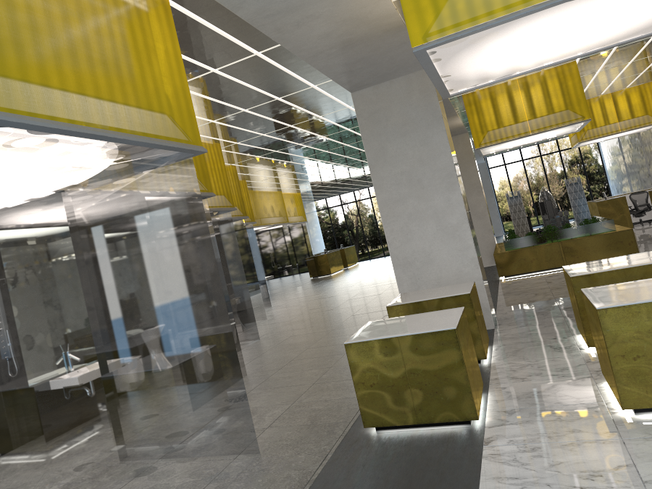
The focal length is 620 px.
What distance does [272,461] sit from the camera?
7379 millimetres

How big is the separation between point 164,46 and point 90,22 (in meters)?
1.58

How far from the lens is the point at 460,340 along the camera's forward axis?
762 centimetres

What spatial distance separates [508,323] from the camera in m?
13.6

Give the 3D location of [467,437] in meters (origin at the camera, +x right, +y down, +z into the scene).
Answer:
(1.47, 2.10, 7.30)

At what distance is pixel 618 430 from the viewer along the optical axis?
6896 mm

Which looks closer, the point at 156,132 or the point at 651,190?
the point at 156,132

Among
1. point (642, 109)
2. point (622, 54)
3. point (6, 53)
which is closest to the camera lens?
point (6, 53)

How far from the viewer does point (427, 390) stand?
7.62 m

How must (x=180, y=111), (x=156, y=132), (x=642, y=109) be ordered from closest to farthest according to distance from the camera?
(x=156, y=132), (x=180, y=111), (x=642, y=109)

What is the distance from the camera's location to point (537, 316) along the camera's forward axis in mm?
13881

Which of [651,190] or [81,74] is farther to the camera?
[651,190]

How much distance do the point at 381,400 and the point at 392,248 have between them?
20.6 ft

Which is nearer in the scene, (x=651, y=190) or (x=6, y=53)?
(x=6, y=53)

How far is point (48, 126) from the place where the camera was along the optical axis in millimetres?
4792

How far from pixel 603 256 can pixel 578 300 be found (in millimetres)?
11397

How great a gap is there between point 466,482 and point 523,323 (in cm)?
770

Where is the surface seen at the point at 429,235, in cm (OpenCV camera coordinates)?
(203, -18, 1353)

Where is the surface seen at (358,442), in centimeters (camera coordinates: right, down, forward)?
(35, 235, 766)

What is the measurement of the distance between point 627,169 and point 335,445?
38.0 metres

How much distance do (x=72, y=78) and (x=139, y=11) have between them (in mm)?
1997

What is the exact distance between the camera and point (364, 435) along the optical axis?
789 centimetres

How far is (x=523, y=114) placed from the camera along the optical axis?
2049 cm
